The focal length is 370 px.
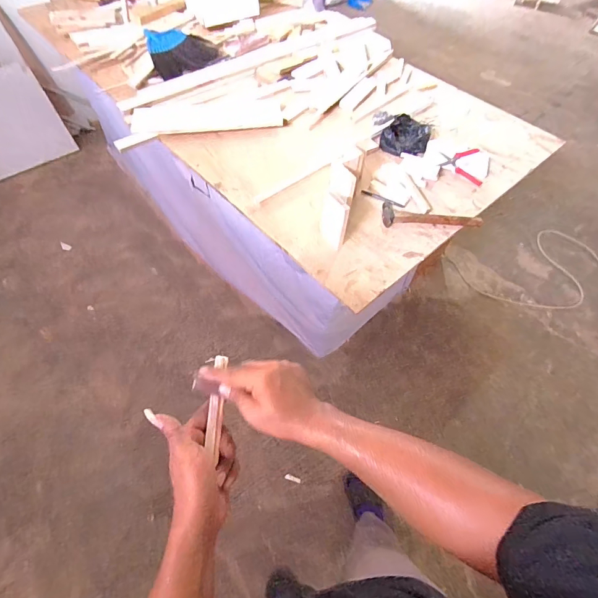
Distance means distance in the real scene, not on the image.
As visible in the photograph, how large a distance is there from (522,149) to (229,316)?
135.2 cm

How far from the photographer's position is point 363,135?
4.370 feet

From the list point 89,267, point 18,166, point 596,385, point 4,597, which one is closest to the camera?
point 4,597

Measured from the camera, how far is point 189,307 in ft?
5.773

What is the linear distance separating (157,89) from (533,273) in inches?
77.36

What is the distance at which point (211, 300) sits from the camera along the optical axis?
1772 mm

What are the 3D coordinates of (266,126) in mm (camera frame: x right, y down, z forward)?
(-118, -627, 1327)

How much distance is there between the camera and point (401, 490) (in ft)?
1.265

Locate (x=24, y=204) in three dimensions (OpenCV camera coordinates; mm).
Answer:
(-1466, -505, 1941)

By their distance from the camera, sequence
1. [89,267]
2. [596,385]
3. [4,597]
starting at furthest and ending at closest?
[89,267]
[596,385]
[4,597]

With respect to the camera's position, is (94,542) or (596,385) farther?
(596,385)

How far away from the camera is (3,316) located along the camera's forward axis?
1.630m

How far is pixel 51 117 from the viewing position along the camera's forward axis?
202.5 cm

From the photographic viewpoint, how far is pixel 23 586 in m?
1.151

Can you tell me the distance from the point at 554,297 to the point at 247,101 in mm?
1756

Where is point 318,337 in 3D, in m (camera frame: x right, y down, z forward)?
(0.082, 0.167, 1.597)

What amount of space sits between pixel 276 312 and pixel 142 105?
95.5cm

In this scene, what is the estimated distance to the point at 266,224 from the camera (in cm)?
109.0

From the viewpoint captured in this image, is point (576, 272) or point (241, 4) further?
point (576, 272)

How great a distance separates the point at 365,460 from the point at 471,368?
1430 mm

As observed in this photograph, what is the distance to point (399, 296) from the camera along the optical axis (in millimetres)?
1788

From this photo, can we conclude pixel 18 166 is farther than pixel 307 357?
Yes

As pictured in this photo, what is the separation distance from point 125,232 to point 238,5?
119.9 centimetres
